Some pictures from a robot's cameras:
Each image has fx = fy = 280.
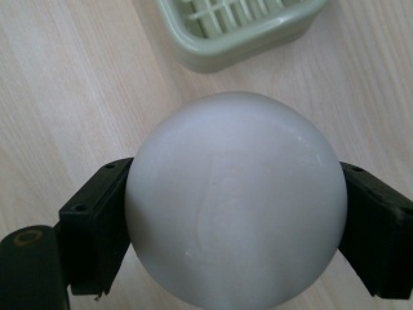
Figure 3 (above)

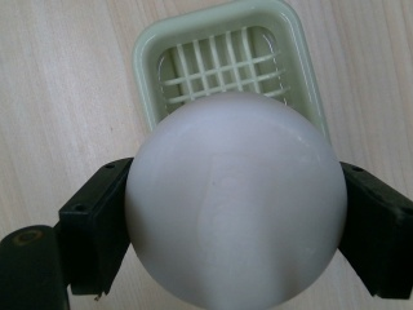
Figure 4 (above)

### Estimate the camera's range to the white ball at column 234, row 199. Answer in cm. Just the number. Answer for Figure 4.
7.0

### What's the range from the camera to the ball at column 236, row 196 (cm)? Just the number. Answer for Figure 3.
7.1

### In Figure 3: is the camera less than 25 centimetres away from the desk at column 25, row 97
Yes.

